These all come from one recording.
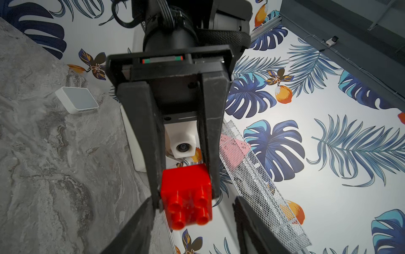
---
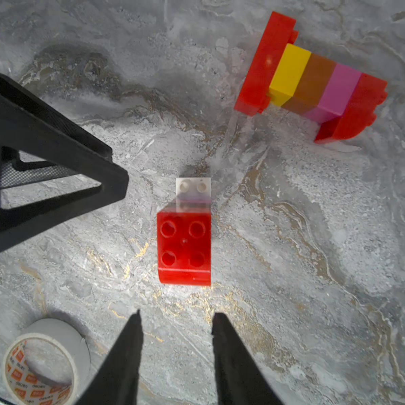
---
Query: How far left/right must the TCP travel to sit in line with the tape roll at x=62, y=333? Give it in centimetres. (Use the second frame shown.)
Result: left 12.8 centimetres
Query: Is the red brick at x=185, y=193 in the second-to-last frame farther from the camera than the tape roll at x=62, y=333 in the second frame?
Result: no
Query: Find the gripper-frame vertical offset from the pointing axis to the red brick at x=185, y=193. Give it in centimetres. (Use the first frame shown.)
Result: up 0.8 centimetres
